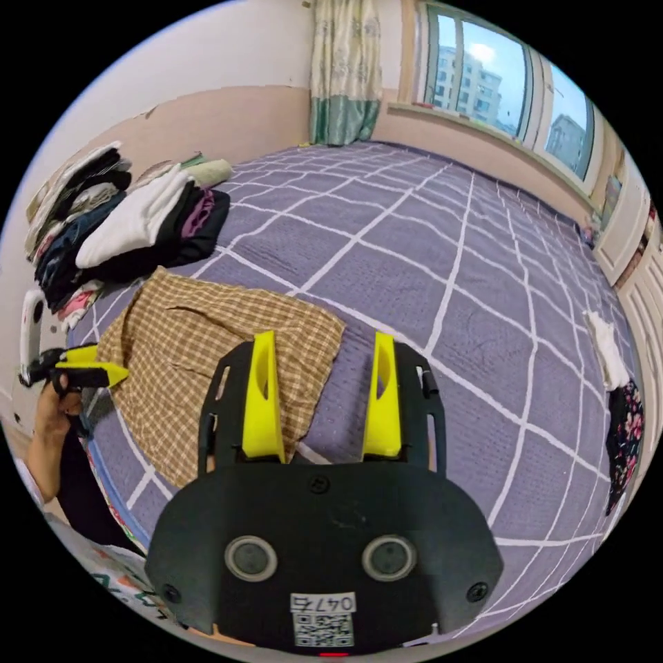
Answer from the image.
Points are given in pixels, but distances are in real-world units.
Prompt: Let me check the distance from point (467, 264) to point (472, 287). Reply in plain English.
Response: The distance is about 71 mm.

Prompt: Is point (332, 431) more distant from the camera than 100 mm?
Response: Yes

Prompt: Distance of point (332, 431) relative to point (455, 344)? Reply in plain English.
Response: Around 203 mm, point to point.

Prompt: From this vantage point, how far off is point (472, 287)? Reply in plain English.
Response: 306 mm, roughly.

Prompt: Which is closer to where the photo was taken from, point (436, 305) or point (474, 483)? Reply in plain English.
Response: Point (474, 483) is nearer.

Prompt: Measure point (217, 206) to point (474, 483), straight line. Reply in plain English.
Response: Straight line: 747 mm.

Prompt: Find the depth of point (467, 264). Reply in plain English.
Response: 340 mm from the camera.

